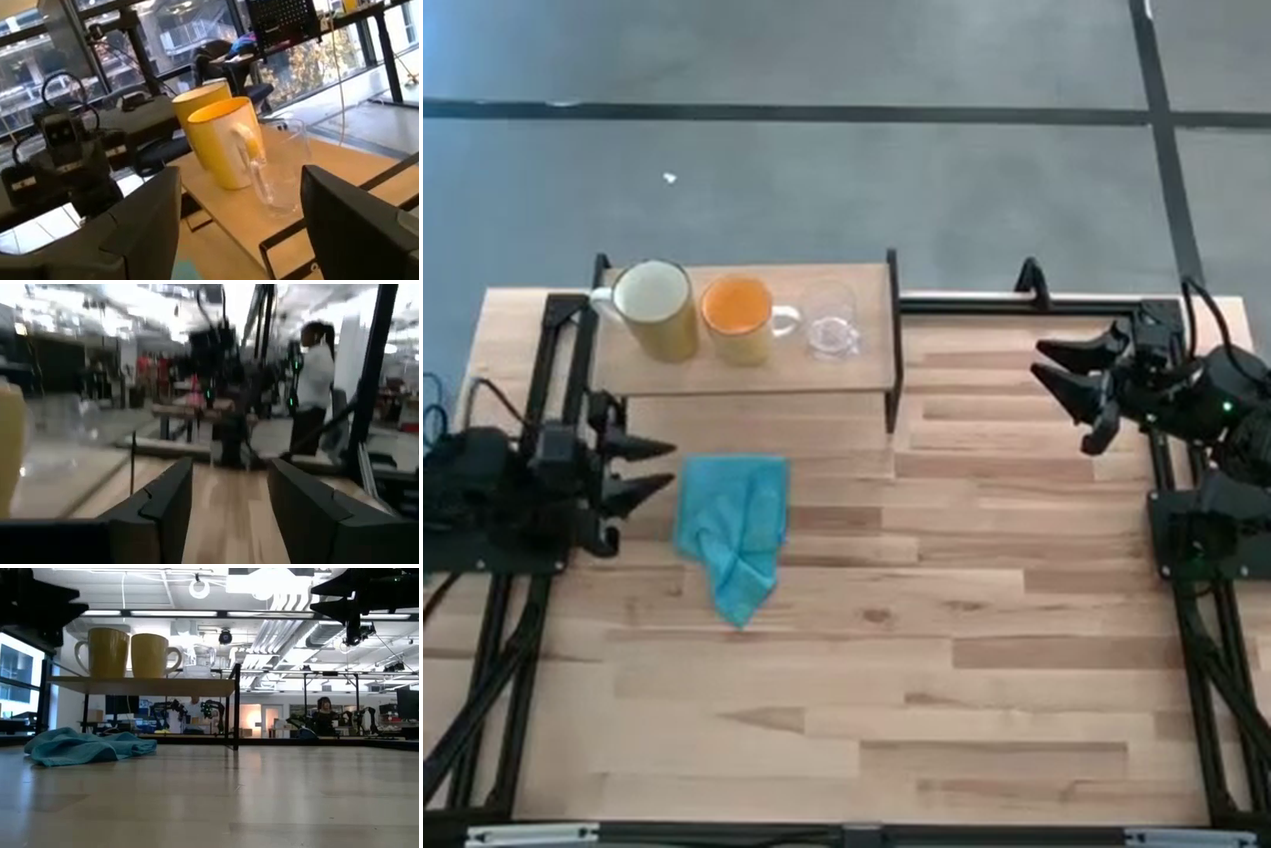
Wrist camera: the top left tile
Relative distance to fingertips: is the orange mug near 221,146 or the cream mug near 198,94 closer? the orange mug
